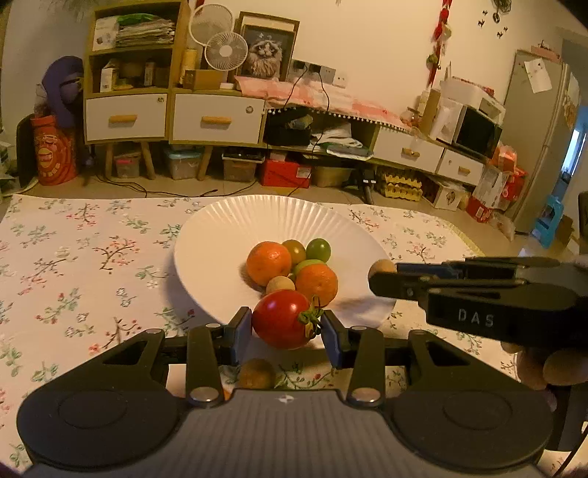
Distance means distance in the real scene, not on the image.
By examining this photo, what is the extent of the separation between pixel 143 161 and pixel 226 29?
71.8 cm

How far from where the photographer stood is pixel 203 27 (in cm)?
87.2

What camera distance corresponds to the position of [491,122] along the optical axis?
3.841 feet

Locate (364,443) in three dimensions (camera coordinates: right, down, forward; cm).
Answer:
(1.6, 3.9, 4.4)

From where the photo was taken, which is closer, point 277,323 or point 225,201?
point 277,323

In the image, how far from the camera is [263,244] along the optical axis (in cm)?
24.6

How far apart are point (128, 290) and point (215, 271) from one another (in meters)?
0.086

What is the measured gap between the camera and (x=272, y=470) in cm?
3.8

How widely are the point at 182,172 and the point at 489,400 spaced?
124.0 centimetres

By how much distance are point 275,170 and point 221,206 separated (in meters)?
0.945

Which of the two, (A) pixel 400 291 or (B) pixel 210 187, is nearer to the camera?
(A) pixel 400 291

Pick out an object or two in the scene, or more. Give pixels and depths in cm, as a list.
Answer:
- red tomato [282, 318]: 13.9 cm
- white plate [228, 235]: 28.1 cm
- floral tablecloth [74, 257]: 23.3 cm

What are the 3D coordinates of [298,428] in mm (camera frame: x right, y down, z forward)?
(3, 37, 50)

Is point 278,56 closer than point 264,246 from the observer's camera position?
No

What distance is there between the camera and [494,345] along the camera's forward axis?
0.238 m

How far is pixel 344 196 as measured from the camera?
4.227 feet

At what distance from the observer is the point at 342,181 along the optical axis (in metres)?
1.345

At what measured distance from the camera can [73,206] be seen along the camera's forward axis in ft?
0.973
